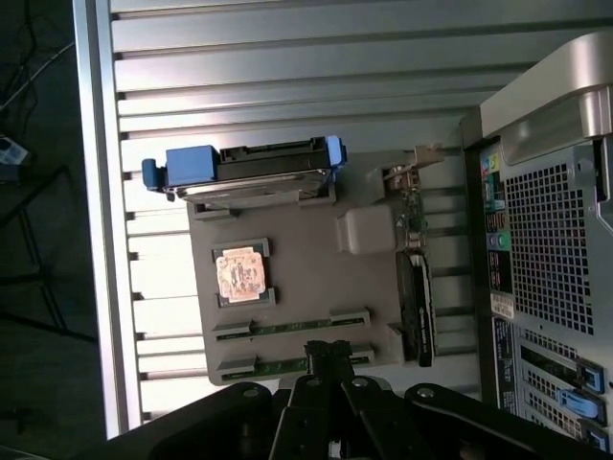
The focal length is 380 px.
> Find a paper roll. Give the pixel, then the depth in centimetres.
I'd need a view that shows the paper roll, and this one doesn't.
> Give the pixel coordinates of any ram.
(288, 329)
